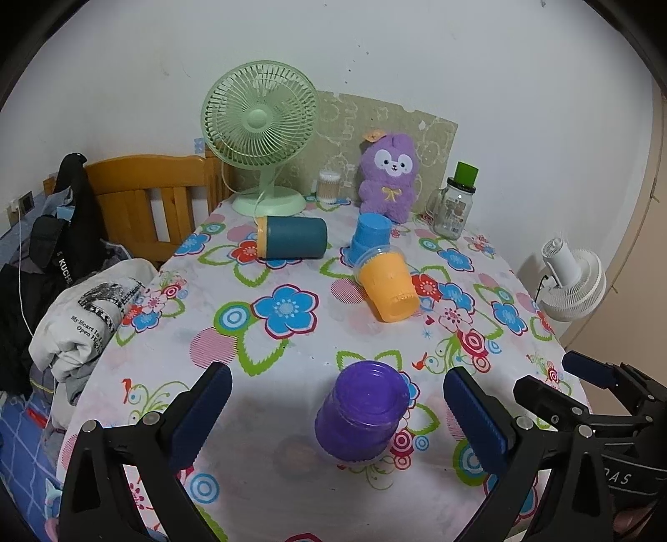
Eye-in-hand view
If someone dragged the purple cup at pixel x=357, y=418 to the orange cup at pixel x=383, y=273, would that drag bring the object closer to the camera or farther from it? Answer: farther
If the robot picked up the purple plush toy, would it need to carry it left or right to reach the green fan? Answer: left
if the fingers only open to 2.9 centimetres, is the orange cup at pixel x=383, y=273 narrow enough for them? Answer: Nope.
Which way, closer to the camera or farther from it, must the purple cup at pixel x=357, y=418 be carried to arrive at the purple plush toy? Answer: farther
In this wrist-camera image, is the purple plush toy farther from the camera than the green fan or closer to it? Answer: farther
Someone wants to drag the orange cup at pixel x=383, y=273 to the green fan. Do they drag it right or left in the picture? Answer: left
